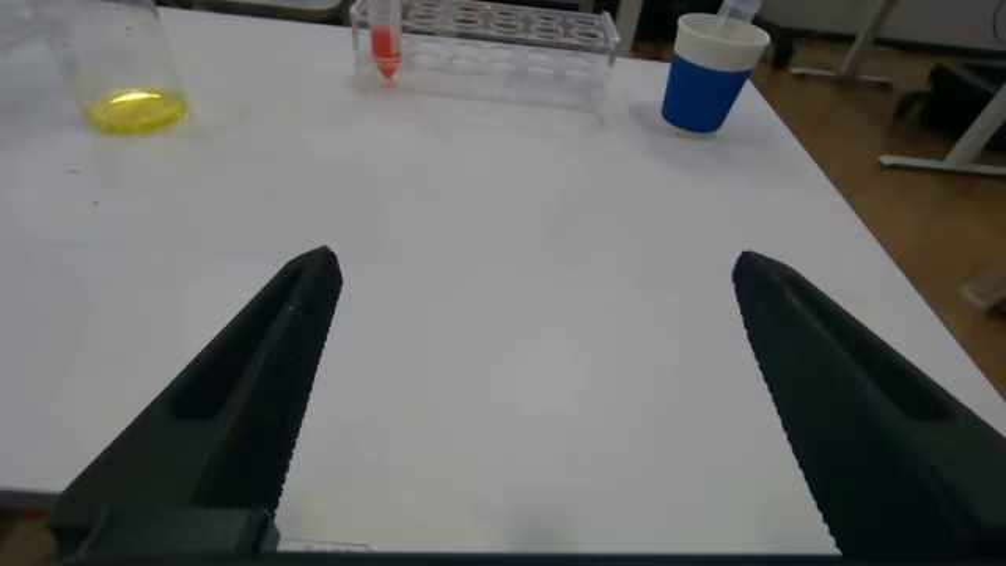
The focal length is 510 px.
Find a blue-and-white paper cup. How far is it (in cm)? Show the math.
Location: (714, 62)
Edge pixels: (699, 132), (722, 37)
Size in pixels = √((722 − 699)² + (132 − 37)²) = 98 px
Physical size ≈ 8.5 cm
Distance from the camera = focal length × physical size / size in pixels = 510 × 8.5 / 98 = 44.2 cm
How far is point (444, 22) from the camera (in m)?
0.47
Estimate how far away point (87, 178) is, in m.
0.36
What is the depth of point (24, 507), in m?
0.21
